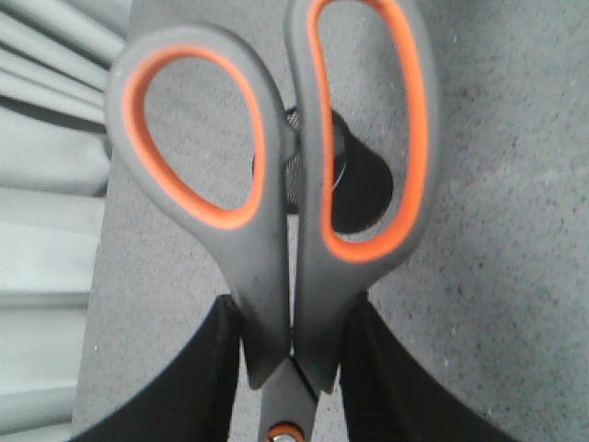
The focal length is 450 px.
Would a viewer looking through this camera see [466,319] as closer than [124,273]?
Yes

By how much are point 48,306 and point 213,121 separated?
1.005 feet

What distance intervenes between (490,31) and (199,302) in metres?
0.38

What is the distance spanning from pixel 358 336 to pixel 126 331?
0.51 meters

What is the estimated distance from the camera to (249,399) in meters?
0.43

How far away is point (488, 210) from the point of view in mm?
355

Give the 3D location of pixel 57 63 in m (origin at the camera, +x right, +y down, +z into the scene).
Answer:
(-0.326, -0.190, 0.629)

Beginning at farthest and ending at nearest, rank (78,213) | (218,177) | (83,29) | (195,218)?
1. (83,29)
2. (78,213)
3. (218,177)
4. (195,218)

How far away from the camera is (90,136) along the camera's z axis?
662 mm

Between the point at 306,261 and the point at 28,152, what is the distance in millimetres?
590

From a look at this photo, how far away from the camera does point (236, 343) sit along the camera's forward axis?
9.5 centimetres

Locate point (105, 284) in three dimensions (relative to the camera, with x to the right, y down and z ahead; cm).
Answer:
(-24.1, 10.3, 58.1)

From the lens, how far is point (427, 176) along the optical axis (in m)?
0.10

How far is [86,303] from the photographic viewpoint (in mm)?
598

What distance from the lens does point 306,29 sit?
100 mm

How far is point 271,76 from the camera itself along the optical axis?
0.327 ft

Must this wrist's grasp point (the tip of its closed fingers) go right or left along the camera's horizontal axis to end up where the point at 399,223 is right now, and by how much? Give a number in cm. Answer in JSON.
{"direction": "right", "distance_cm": 2.5}

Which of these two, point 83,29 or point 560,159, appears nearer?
point 560,159

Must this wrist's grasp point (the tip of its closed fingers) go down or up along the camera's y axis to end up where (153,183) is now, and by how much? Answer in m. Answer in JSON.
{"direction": "up", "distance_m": 0.037}

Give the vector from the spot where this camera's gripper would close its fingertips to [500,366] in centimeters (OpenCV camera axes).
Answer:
(14.6, 8.3, 20.8)

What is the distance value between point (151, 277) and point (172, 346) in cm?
8.9

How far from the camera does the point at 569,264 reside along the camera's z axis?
318 mm

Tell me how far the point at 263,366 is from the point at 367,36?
415mm

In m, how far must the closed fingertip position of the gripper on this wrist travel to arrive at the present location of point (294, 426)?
0.02

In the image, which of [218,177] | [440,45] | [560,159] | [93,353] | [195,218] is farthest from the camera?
[93,353]

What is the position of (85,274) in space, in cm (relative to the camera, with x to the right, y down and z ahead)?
(-27.3, 9.4, 59.4)

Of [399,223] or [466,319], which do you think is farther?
[466,319]
